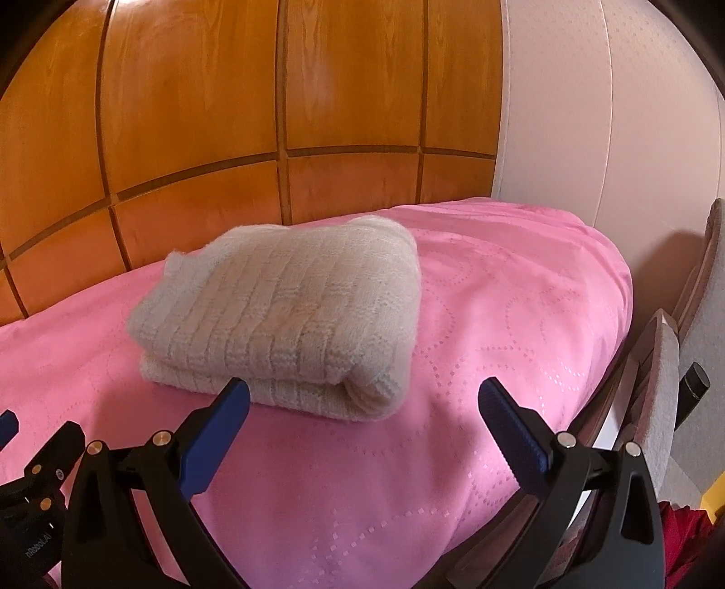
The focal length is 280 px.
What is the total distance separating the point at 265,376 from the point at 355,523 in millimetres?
108

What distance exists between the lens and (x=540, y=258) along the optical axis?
39.8 cm

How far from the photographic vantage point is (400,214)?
0.627m

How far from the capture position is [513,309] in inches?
11.32

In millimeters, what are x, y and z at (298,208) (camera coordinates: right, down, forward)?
(-149, -219, 621)

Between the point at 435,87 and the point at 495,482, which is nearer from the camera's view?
the point at 495,482

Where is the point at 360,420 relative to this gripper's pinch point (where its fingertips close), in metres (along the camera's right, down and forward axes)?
(-0.003, 0.043, 0.046)

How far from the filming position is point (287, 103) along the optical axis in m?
0.484

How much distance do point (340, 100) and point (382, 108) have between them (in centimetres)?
12.1

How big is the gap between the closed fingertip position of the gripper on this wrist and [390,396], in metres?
0.036

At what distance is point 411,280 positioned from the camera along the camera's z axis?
221 millimetres

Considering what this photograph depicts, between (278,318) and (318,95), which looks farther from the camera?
(318,95)

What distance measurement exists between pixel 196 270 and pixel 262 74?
50.7 centimetres

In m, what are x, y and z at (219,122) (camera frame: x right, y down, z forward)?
(-0.295, -0.372, 0.435)

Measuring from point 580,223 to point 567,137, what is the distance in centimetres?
37.8

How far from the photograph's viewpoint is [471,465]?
6.22 inches

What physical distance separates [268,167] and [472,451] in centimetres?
61.5

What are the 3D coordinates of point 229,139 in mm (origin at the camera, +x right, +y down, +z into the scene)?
(-278, -340, 465)

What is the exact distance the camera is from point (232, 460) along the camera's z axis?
0.153 m

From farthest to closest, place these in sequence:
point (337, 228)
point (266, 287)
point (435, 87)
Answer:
point (435, 87), point (337, 228), point (266, 287)

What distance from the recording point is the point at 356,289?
0.618 feet

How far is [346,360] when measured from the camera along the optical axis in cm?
14.6

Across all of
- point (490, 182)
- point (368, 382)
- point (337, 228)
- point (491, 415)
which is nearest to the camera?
point (491, 415)

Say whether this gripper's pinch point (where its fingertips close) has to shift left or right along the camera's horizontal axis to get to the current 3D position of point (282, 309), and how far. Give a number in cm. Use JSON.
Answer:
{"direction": "left", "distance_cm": 5.3}

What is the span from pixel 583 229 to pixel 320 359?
0.726m

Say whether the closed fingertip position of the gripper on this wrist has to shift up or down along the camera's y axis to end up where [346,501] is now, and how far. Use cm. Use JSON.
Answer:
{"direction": "down", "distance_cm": 8.6}
